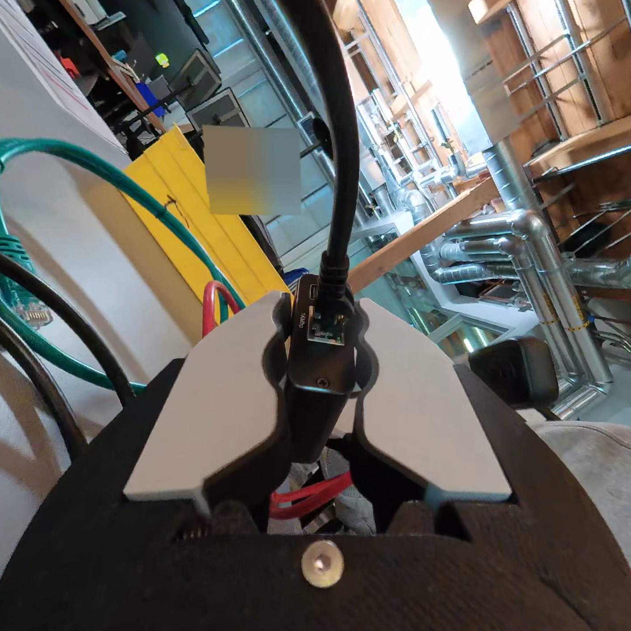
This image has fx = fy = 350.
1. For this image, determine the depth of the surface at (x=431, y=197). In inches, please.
Somewhere near 169.8 inches.
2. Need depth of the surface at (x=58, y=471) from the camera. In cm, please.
About 12.5 centimetres.
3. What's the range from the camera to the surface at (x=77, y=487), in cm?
Approximately 6.5 centimetres.
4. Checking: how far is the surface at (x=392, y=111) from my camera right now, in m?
Roughly 4.427 metres.
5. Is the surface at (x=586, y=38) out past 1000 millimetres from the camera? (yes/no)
yes
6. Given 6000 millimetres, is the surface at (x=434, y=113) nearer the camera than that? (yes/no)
yes
